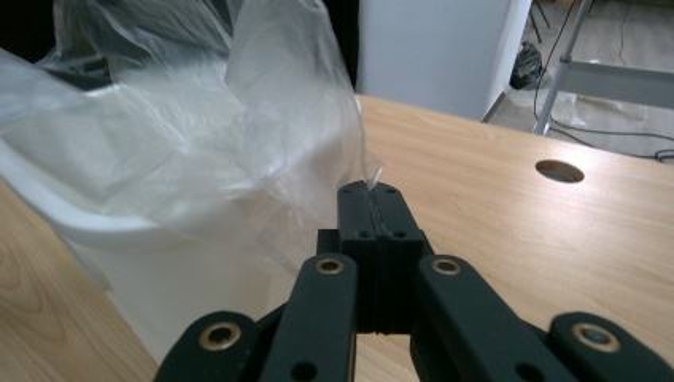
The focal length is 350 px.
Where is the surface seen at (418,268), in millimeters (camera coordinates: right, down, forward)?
(17, 16, 71)

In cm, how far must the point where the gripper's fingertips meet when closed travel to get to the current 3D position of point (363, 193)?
0.6

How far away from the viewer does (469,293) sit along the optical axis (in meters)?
0.062

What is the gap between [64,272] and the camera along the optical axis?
27.9 cm

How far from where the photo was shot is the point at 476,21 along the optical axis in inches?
61.26

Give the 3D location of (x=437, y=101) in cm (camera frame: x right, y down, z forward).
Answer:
(53.9, -47.3, 182.7)

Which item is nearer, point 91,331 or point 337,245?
point 337,245

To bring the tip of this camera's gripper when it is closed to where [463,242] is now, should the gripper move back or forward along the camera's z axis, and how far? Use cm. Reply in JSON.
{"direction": "forward", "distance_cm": 18.9}

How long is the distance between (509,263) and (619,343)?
253 mm

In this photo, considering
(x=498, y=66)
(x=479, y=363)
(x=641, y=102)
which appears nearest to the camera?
(x=479, y=363)

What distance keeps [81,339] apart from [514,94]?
2.254 meters

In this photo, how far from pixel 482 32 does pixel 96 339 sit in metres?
1.777

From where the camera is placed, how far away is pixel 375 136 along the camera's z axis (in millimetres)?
466

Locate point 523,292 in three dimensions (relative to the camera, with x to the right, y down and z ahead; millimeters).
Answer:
(141, 76, 259)

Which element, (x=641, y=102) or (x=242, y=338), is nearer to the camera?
(x=242, y=338)

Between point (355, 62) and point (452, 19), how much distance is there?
520mm

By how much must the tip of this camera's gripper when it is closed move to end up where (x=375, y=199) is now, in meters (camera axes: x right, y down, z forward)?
(0.003, -0.004, -0.006)

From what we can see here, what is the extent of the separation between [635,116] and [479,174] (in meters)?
2.148

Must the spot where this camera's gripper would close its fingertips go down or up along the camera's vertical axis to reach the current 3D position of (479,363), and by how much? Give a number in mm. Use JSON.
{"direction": "down", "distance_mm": 17}

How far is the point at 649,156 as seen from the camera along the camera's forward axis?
5.122 feet

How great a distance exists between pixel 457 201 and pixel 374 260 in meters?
0.294

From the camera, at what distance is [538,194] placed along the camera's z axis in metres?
0.358

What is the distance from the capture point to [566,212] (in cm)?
33.4

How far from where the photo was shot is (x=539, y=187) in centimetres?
36.8

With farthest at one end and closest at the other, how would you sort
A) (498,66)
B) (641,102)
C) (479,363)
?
(498,66)
(641,102)
(479,363)

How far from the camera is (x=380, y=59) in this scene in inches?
72.48

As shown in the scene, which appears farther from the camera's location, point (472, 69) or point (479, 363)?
point (472, 69)
